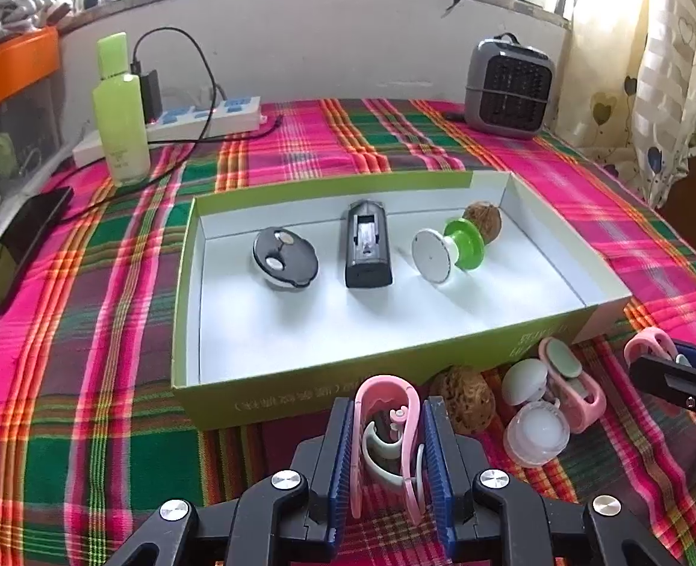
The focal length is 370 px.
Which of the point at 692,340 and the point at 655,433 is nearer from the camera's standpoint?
the point at 655,433

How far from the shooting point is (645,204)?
349mm

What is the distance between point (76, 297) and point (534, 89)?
52.6 cm

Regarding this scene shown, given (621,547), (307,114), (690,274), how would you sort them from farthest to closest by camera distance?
(307,114) → (690,274) → (621,547)

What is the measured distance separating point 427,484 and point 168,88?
0.636 m

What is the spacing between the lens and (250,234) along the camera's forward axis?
25.0cm

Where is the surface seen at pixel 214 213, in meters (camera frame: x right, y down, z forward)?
(-0.090, -0.047, 0.235)

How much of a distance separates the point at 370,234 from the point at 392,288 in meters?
0.035

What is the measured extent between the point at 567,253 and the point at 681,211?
37.00 inches

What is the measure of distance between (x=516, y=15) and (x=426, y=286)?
65.2 centimetres

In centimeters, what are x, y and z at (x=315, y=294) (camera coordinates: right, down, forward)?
(-1.9, 0.6, 21.0)

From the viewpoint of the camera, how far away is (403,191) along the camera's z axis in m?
0.261

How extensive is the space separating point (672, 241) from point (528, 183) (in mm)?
186

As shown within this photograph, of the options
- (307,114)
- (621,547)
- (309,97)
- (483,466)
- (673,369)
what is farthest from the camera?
(309,97)

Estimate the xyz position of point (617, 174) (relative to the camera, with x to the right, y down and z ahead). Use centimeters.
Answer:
(53.8, -23.6, 58.8)

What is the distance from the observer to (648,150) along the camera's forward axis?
45.2 centimetres

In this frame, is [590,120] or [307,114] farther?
[590,120]

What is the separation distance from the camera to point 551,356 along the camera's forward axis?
157 millimetres

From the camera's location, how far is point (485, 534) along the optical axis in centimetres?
5.7

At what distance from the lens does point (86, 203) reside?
0.977ft

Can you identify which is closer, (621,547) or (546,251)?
(621,547)

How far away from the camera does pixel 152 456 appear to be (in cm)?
13.8

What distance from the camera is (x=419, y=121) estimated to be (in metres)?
0.453
